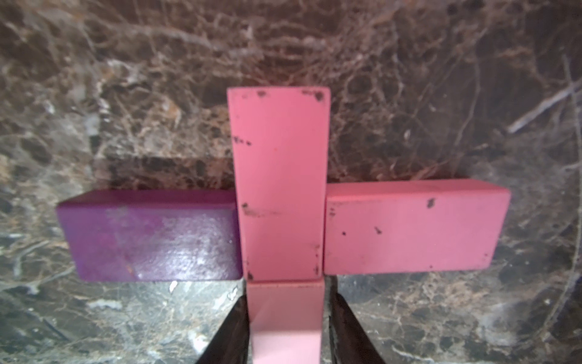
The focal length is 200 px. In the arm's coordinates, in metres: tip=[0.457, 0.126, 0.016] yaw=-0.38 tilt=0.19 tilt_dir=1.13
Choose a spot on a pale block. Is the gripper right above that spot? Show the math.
Pale block: at (285, 331)
Going straight down, the gripper lands at: (289, 303)
Offset right in the picture ≈ -0.002 m
Offset up in the picture ≈ 0.000 m
Picture right, in the arm's axes = (cos(yaw), sin(yaw)) = (cos(-0.38), sin(-0.38)) = (0.929, -0.371)
Picture up, in the arm's axes = (-sin(yaw), cos(yaw)) = (0.371, 0.929)
Move = offset right × picture right + offset up × picture up = -0.002 × (0.929, -0.371) + 0.000 × (0.371, 0.929) = (-0.002, 0.001) m
Target = tip + move = (0.457, 0.126) + (-0.002, 0.001) = (0.455, 0.127) m
Distance to move = √((-0.002)² + 0.001²) = 0.002 m
Lined up (within 0.02 m)? 0.002 < 0.02, so yes
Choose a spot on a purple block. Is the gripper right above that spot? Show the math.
Purple block: at (151, 236)
Going straight down, the gripper lands at: (289, 303)
Offset right in the picture ≈ -0.048 m
Offset up in the picture ≈ 0.040 m
Picture right, in the arm's axes = (cos(yaw), sin(yaw)) = (cos(-0.38), sin(-0.38)) = (0.929, -0.371)
Picture up, in the arm's axes = (-sin(yaw), cos(yaw)) = (0.371, 0.929)
Move = offset right × picture right + offset up × picture up = -0.048 × (0.929, -0.371) + 0.040 × (0.371, 0.929) = (-0.030, 0.055) m
Target = tip + move = (0.457, 0.126) + (-0.030, 0.055) = (0.427, 0.181) m
Distance to move = √((-0.030)² + 0.055²) = 0.063 m
Lined up (within 0.02 m)? 0.063 ≥ 0.02, so no
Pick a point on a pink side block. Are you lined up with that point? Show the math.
Pink side block: at (413, 227)
Going straight down, the gripper lands at: (289, 303)
Offset right in the picture ≈ 0.042 m
Offset up in the picture ≈ 0.044 m
Picture right, in the arm's axes = (cos(yaw), sin(yaw)) = (cos(-0.38), sin(-0.38)) = (0.929, -0.371)
Picture up, in the arm's axes = (-sin(yaw), cos(yaw)) = (0.371, 0.929)
Move = offset right × picture right + offset up × picture up = 0.042 × (0.929, -0.371) + 0.044 × (0.371, 0.929) = (0.055, 0.025) m
Target = tip + move = (0.457, 0.126) + (0.055, 0.025) = (0.512, 0.151) m
Distance to move = √(0.055² + 0.025²) = 0.060 m
Lined up (within 0.02 m)? 0.060 ≥ 0.02, so no
